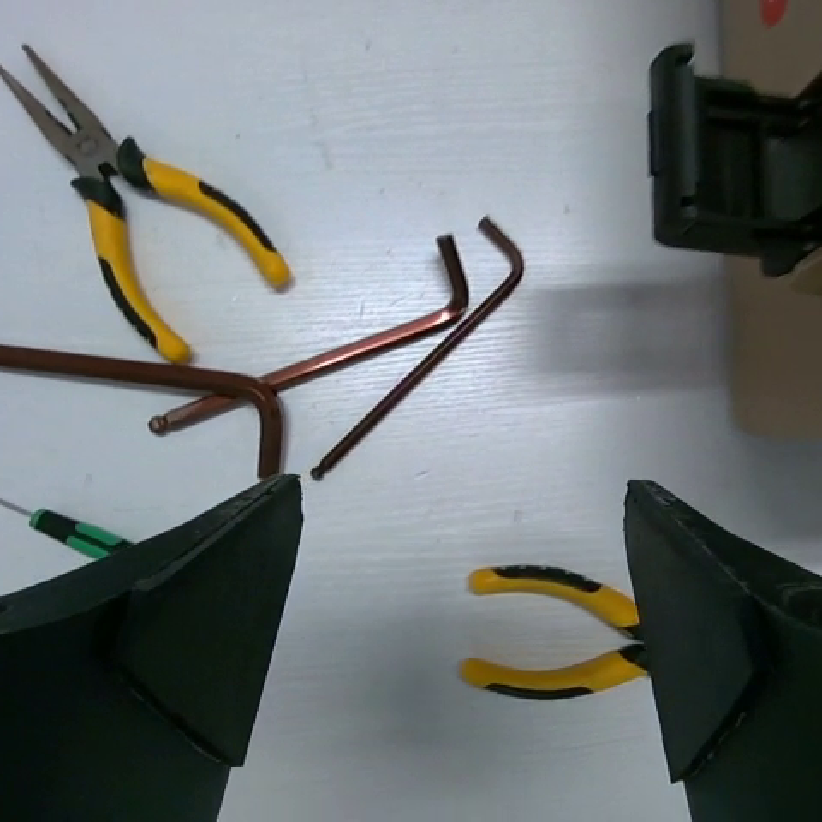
gripper tip distance to the longer hex key located at (103, 367)	0.231 m
